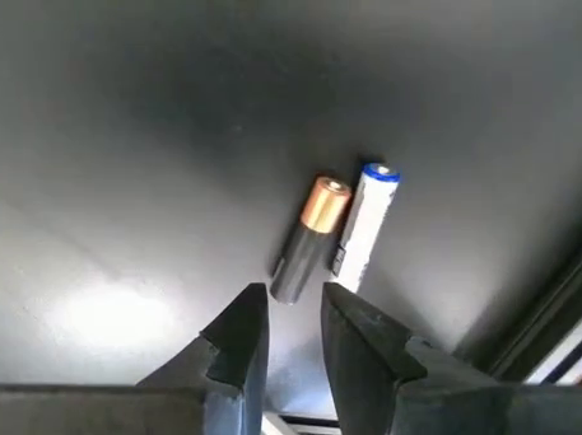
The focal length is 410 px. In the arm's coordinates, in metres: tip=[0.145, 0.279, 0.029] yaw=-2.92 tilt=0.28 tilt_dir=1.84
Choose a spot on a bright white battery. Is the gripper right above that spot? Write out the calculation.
Bright white battery: at (378, 183)
Where the gripper would land: (284, 253)
Offset right in the picture ≈ 0.023 m
Offset up in the picture ≈ 0.026 m
Picture right, in the arm's axes = (cos(yaw), sin(yaw)) = (cos(-2.92), sin(-2.92)) = (-0.976, -0.220)
Picture up, in the arm's axes = (-sin(yaw), cos(yaw)) = (0.220, -0.976)
Move = offset right * picture right + offset up * picture up = 0.023 * (-0.976, -0.220) + 0.026 * (0.220, -0.976) = (-0.017, -0.030) m
Target = tip + move = (0.145, 0.279) + (-0.017, -0.030) = (0.128, 0.249) m
Length of the move = sqrt((-0.017)^2 + (-0.030)^2) = 0.034 m
Lined up (within 0.02 m)? 0.034 >= 0.02, so no
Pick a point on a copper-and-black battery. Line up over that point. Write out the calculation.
Copper-and-black battery: at (330, 195)
Where the gripper would land: (284, 253)
Offset right in the picture ≈ 0.010 m
Offset up in the picture ≈ 0.022 m
Picture right, in the arm's axes = (cos(yaw), sin(yaw)) = (cos(-2.92), sin(-2.92)) = (-0.976, -0.220)
Picture up, in the arm's axes = (-sin(yaw), cos(yaw)) = (0.220, -0.976)
Move = offset right * picture right + offset up * picture up = 0.010 * (-0.976, -0.220) + 0.022 * (0.220, -0.976) = (-0.005, -0.024) m
Target = tip + move = (0.145, 0.279) + (-0.005, -0.024) = (0.140, 0.255) m
Length of the move = sqrt((-0.005)^2 + (-0.024)^2) = 0.025 m
Lined up before moving (within 0.02 m)? 0.025 >= 0.02, so no
